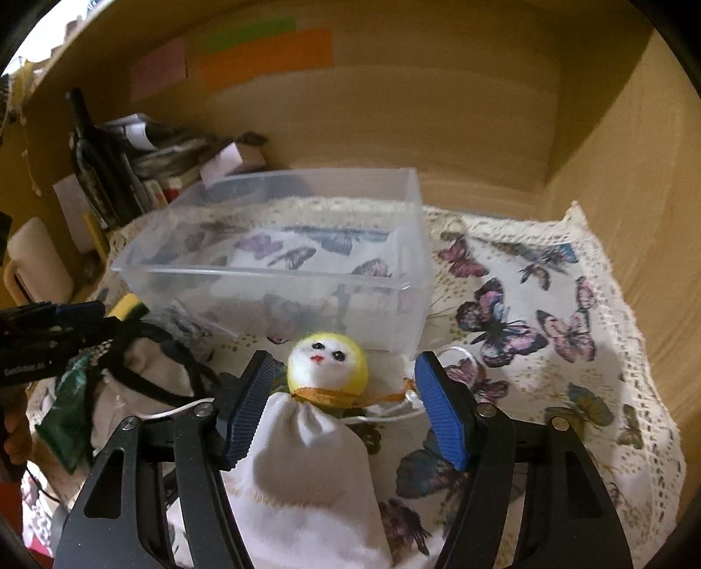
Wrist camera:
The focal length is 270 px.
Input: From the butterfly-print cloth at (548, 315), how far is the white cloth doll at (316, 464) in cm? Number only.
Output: 21.2
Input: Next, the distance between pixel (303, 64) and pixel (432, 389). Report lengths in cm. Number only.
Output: 38.6
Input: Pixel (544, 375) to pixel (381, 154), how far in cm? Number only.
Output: 32.8
